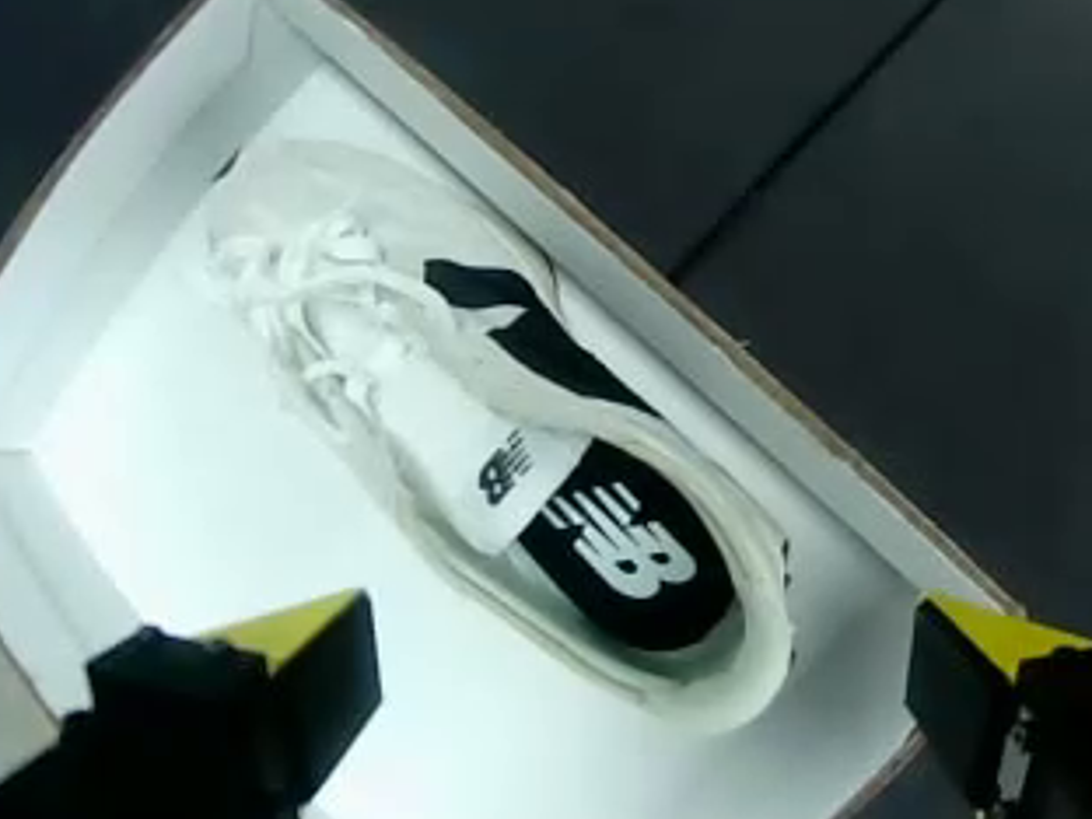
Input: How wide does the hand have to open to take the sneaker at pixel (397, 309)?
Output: ~8.3 cm
